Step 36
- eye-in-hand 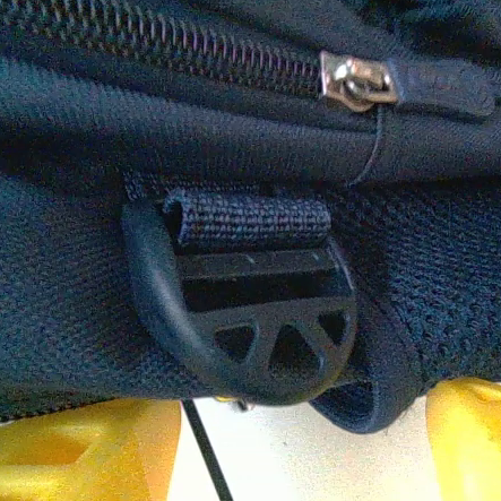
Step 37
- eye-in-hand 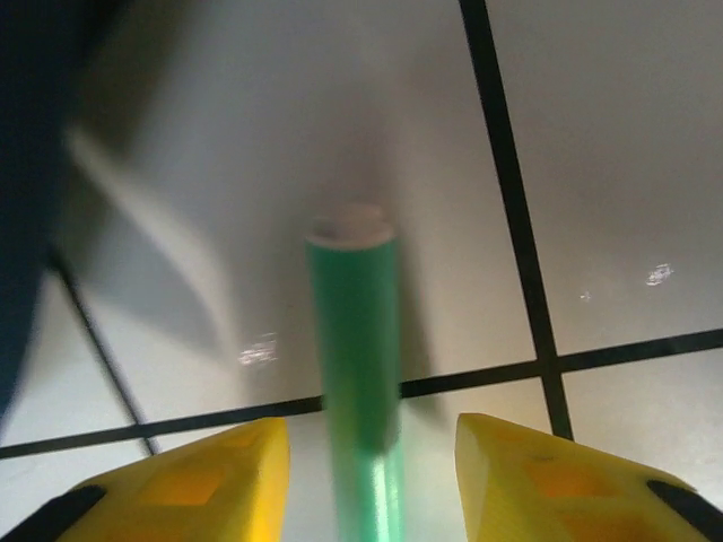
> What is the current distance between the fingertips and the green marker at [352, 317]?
about 1 inch
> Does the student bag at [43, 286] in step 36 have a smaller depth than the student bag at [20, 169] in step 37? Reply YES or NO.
YES
